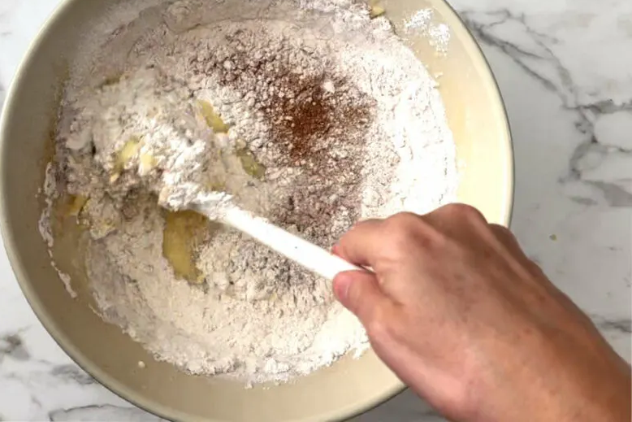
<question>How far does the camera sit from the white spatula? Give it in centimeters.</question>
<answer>54.6</answer>
